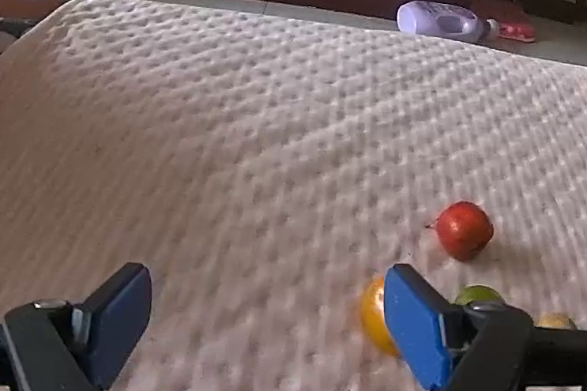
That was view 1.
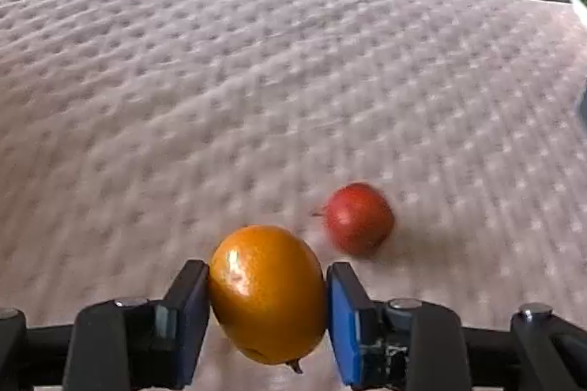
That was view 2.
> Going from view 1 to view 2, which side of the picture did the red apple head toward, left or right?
left
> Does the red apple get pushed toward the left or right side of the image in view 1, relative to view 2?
right
